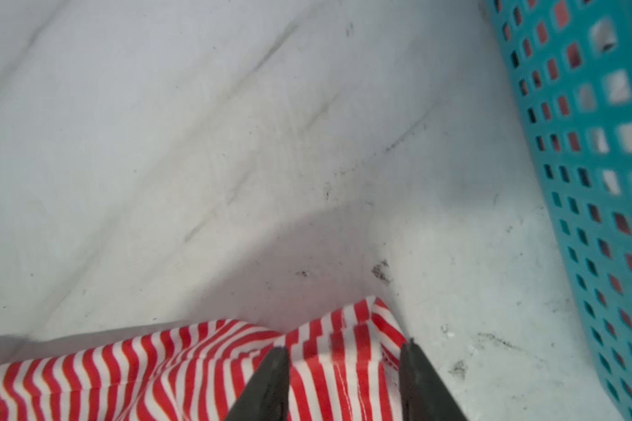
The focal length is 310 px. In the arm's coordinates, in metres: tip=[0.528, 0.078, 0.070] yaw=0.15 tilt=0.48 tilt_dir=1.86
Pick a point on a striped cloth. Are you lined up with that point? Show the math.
Striped cloth: pixel (129, 402)
Where the gripper would land: (349, 309)
Error right in the image: about -0.106 m
Error up in the image: about -0.046 m
Image right, in the arm's axes = (cos(yaw), sin(yaw)) = (cos(0.15), sin(0.15)) = (0.989, 0.149)
Image up, in the arm's axes = (-sin(yaw), cos(yaw)) = (-0.149, 0.989)
Move = error right * image right + error up * image up = -0.106 * (0.989, 0.149) + (-0.046) * (-0.149, 0.989) = (-0.098, -0.061) m
Goal = tip + move = (0.528, 0.078) + (-0.098, -0.061) = (0.430, 0.017) m
Length of the move = sqrt((-0.098)^2 + (-0.061)^2) = 0.115 m
Lined up (within 0.02 m)? 0.115 >= 0.02, so no
